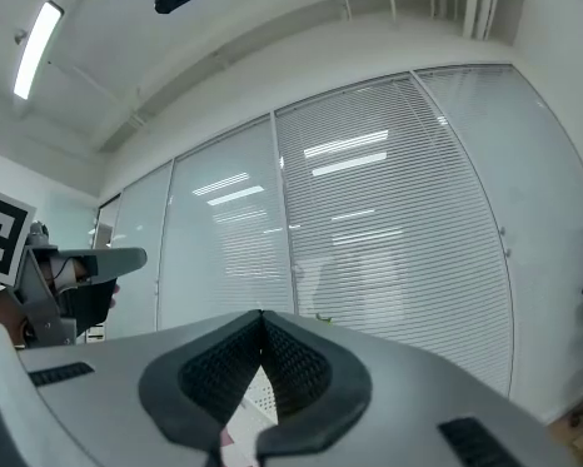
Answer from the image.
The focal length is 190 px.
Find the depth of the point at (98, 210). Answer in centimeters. Estimated at 210.8 cm.
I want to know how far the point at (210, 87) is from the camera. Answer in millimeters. Somewhere near 1752 mm.
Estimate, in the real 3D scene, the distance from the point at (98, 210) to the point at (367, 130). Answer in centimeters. Estimated: 371.9 cm.
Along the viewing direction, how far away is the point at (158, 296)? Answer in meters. 1.232 m.
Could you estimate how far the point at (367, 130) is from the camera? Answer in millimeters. That's 1040 mm.
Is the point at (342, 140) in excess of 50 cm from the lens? yep
